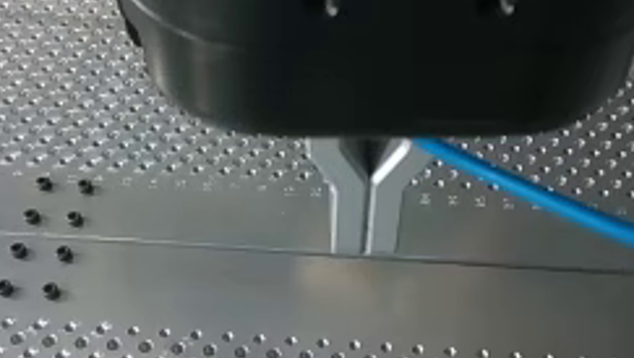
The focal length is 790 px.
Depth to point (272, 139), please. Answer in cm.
Approximately 61.1 cm
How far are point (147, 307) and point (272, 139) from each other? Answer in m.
Approximately 0.170 m
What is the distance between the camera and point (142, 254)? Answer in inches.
Approximately 21.1 in
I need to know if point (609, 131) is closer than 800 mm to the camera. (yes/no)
Yes
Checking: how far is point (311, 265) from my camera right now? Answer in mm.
Approximately 535 mm
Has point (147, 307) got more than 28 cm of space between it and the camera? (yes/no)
Yes
